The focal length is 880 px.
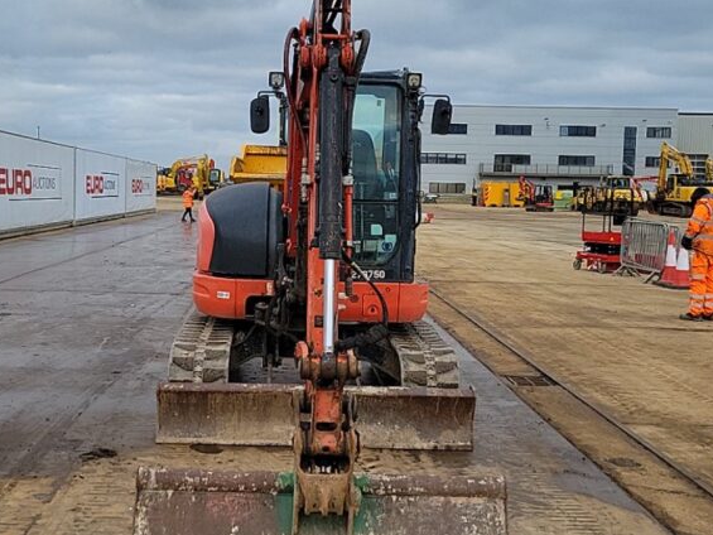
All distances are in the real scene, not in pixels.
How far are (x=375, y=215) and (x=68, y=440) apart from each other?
9.39 feet

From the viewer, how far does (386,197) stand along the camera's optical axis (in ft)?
23.0

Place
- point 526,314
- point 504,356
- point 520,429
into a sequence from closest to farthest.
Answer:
point 520,429 → point 504,356 → point 526,314

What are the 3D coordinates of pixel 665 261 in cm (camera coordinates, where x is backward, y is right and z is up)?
(-1695, 582, 11)

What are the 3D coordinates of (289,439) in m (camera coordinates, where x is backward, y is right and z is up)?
(-6.00, -0.46, -1.17)

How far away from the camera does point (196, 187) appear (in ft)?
198

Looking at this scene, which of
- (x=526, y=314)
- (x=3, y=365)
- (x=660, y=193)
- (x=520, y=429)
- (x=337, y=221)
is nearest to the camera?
(x=337, y=221)

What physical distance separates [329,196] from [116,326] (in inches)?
273

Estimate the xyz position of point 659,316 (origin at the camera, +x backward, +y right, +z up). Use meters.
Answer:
(-13.07, 4.40, -0.71)

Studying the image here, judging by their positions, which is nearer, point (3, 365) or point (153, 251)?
point (3, 365)

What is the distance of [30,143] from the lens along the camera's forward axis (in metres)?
27.7

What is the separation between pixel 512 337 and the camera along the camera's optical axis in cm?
1092

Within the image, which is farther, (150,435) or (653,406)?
(653,406)

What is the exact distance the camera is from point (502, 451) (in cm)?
628

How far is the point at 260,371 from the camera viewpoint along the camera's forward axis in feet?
27.4

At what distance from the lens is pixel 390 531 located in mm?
3793

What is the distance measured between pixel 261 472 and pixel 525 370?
563 cm

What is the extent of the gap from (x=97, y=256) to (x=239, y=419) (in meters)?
15.4

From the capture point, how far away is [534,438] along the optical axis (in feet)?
21.8

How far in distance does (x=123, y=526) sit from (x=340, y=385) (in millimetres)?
1638

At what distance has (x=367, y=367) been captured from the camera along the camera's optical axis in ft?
28.0

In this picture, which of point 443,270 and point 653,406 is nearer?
point 653,406

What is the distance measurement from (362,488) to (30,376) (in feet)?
16.5
